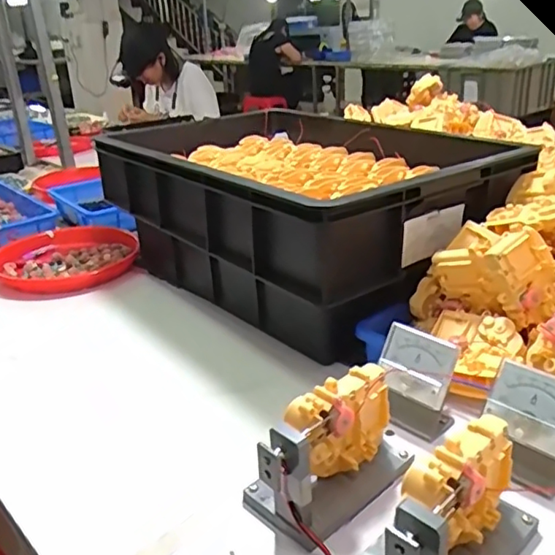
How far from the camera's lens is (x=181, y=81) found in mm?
2508

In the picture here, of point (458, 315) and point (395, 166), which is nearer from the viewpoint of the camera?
point (458, 315)

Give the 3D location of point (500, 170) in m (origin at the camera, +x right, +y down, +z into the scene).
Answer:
(0.281, -0.135, 0.734)

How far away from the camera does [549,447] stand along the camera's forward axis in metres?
0.415

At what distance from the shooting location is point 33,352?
3.426 ft

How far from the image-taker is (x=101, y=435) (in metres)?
1.135

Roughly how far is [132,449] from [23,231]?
1.569 feet

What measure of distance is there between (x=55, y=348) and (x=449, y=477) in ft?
2.849

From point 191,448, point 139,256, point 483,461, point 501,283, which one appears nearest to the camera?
point 483,461

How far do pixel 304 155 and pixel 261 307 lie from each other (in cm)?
36.9

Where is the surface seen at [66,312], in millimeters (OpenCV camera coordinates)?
(-364, 60, 1006)

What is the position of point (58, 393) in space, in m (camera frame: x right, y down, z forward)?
(-0.412, 0.218, 1.097)

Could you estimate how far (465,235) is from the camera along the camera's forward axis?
0.676m

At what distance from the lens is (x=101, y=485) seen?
1.159m

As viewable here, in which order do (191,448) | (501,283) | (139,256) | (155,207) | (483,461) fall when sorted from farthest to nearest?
(191,448) → (139,256) → (155,207) → (501,283) → (483,461)

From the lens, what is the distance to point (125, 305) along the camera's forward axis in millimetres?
1015

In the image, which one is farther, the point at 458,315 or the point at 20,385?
the point at 20,385

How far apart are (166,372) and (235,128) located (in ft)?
1.657

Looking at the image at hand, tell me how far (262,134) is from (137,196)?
37.4cm

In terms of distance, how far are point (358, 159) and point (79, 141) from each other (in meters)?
1.416

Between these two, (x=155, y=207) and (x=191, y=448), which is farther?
(x=191, y=448)

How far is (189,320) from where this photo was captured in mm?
1026

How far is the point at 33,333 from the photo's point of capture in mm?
1022
